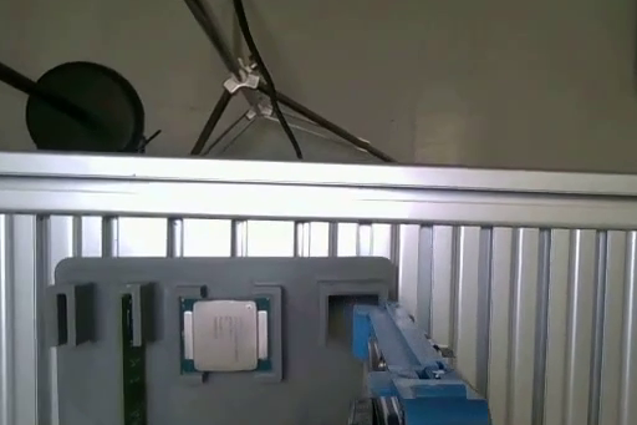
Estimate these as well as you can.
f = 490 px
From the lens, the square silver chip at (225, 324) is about 29cm away.
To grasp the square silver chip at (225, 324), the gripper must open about 4cm.
